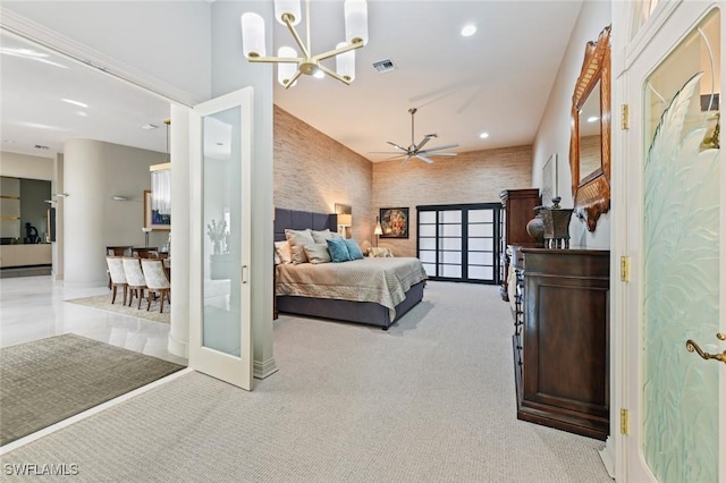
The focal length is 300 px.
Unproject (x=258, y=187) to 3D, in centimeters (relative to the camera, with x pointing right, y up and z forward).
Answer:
(-89, 46, 253)

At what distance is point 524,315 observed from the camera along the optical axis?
209cm

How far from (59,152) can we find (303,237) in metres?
7.75

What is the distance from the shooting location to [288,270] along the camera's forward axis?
444cm

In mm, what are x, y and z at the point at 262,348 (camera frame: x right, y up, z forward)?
(-862, -920, 2570)

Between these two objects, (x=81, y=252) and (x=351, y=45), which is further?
(x=81, y=252)

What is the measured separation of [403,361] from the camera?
9.59ft

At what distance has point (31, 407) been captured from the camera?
2.12 metres

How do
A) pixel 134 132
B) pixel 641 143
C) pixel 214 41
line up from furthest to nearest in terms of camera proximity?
pixel 134 132 > pixel 214 41 > pixel 641 143

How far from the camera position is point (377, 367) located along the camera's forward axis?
277 cm

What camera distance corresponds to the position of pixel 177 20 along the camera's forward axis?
2.47 m

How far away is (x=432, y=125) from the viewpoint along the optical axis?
5.97 m

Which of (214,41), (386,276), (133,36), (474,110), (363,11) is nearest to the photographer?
(363,11)

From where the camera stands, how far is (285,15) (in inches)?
64.1

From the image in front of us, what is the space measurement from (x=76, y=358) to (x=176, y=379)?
1.31 metres

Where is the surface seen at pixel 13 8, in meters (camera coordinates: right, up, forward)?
(-1.93, 1.29, 1.65)

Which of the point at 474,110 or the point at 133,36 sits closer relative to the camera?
the point at 133,36

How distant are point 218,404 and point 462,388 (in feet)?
6.11

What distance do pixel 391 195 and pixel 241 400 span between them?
7111 millimetres

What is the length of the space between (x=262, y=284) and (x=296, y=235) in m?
2.26

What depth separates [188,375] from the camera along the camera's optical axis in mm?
2615

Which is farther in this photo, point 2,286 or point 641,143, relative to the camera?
point 2,286

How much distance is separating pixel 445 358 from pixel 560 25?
142 inches
